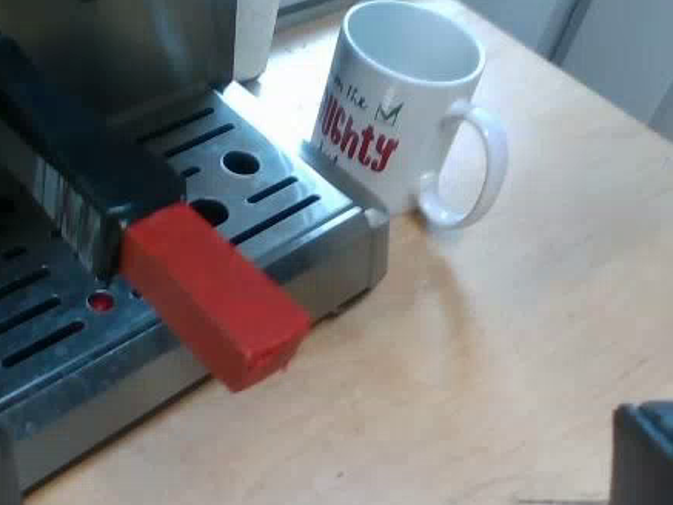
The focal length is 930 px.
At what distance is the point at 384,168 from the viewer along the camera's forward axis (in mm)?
521

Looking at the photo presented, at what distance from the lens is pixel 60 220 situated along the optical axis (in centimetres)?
22.8

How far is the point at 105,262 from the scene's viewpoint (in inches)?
8.68

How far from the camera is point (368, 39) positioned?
1.780ft

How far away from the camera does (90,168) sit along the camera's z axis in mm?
222

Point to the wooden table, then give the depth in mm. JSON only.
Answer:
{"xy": [492, 382], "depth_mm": 477}

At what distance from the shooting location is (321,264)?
436mm

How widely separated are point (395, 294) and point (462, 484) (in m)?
0.116

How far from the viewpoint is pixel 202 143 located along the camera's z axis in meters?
0.465

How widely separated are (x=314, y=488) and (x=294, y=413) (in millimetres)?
40

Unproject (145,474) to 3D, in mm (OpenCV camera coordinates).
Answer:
(-81, 94, 392)

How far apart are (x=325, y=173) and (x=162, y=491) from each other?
0.179 metres

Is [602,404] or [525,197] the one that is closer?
[602,404]

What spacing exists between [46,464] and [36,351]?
43 mm

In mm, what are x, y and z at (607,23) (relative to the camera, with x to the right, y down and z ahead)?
(416, -352, 1467)

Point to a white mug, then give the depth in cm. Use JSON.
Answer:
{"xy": [402, 103], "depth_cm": 48.8}

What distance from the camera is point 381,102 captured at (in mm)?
489

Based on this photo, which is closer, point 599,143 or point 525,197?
point 525,197

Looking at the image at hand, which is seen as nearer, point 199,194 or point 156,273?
point 156,273
